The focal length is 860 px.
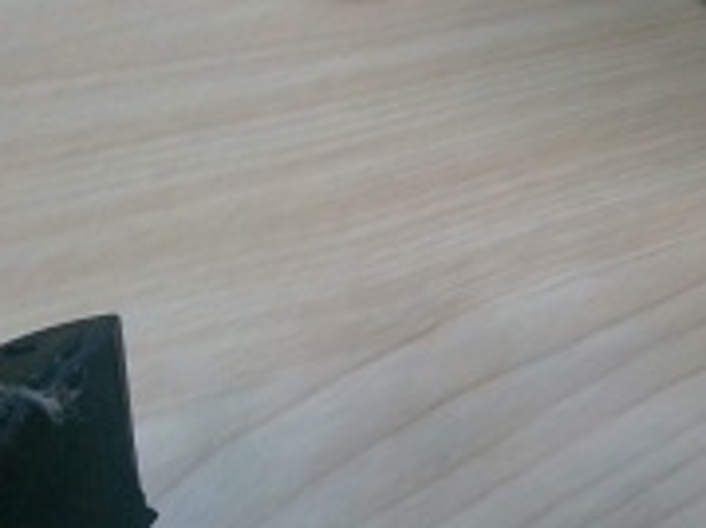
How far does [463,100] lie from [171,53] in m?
0.065

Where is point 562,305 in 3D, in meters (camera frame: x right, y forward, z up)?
(0.038, 0.154, -0.008)

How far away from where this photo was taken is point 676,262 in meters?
0.158

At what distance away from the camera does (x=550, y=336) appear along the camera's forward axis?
0.492ft

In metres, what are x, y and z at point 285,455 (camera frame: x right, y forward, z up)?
(-0.011, 0.139, -0.031)

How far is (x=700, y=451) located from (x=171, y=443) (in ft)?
0.286

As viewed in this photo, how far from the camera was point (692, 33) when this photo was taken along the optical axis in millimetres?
196

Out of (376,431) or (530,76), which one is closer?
(376,431)

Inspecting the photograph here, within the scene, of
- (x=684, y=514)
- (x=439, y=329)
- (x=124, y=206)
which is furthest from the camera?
(x=124, y=206)

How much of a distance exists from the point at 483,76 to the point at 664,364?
0.078m

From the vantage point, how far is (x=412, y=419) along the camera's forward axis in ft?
0.465

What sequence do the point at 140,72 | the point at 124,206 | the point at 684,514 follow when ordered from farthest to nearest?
the point at 140,72 → the point at 124,206 → the point at 684,514

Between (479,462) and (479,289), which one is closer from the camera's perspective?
(479,462)

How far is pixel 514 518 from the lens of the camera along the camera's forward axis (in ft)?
0.428

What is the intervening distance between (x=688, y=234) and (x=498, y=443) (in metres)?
0.059

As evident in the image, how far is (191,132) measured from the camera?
18.3 cm

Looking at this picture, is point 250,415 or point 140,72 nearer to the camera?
point 250,415

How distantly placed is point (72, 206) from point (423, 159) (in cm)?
6.9

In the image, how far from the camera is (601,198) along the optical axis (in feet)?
0.551

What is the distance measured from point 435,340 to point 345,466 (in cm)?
2.8

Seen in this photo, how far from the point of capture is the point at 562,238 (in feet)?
0.534

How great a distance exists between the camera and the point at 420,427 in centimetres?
14.1

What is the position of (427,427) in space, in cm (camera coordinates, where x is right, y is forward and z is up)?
(1.3, 14.1, -2.7)
